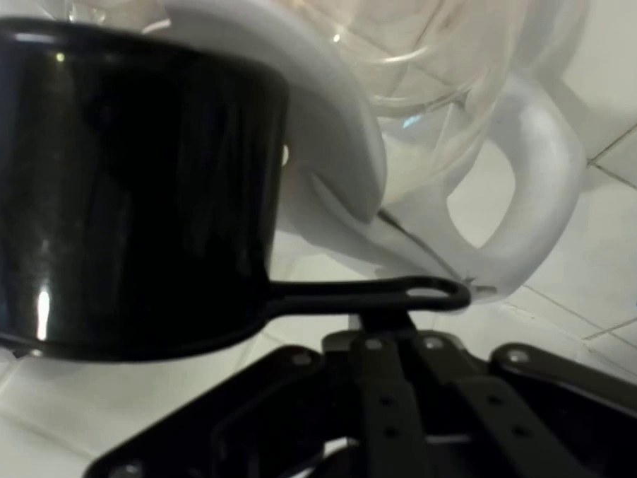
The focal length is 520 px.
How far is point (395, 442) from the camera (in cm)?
8.6
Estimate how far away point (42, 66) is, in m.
0.094
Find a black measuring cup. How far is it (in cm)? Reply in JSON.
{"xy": [111, 197], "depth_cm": 10.2}
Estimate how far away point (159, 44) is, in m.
0.097
